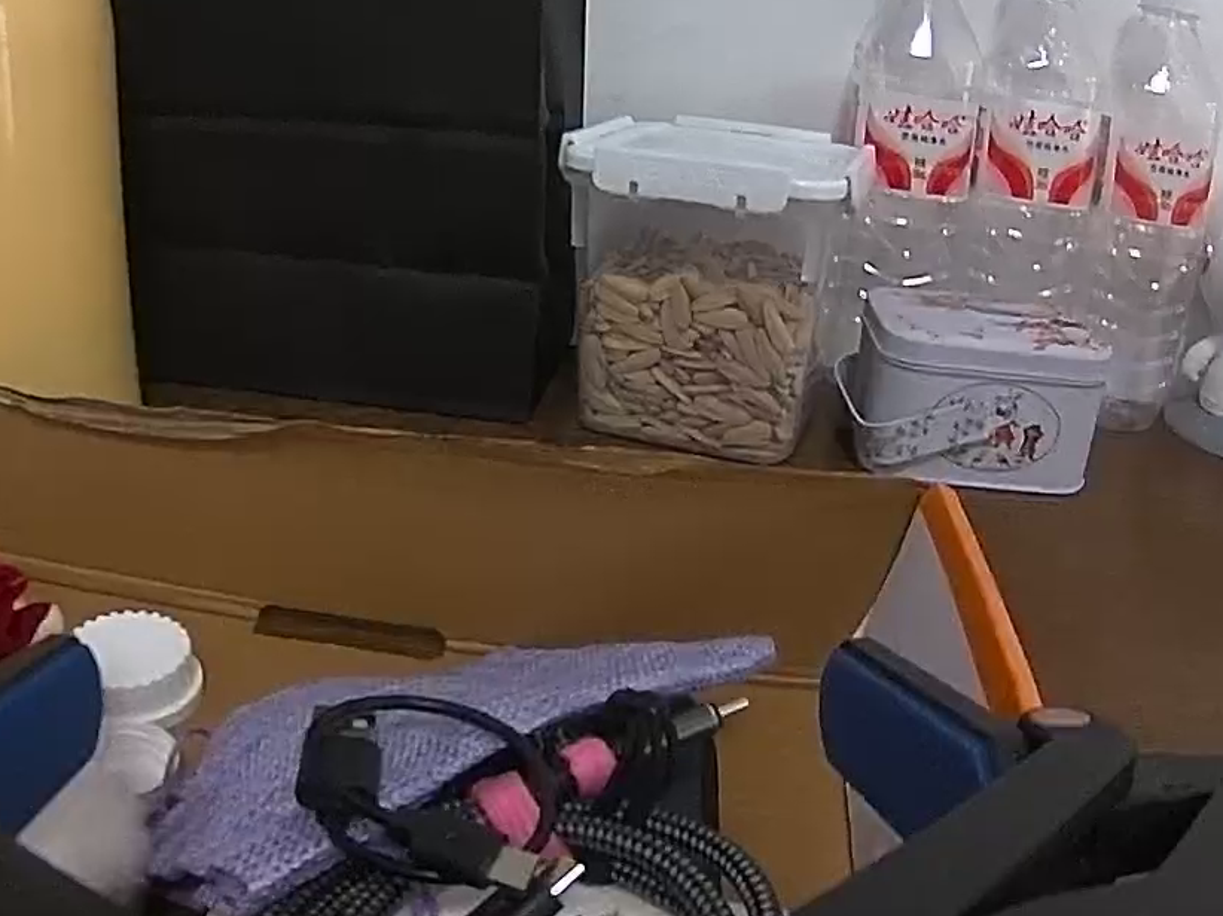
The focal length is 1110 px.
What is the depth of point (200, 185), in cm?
50.6
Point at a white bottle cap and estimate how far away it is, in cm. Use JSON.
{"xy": [145, 658], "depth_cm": 28.9}
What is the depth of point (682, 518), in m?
0.300
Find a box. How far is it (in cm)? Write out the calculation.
Position in the image: (705, 228)
Opposite edges: (580, 270), (820, 301)
Size in pixels = √((820 - 580)² + (301 - 270)²) = 242 px
Actual size ≈ 10.0 cm
Depth = focal length · actual size / size in pixels = 1110 · 10.0 / 242 = 45.9 cm
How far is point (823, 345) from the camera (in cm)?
48.5
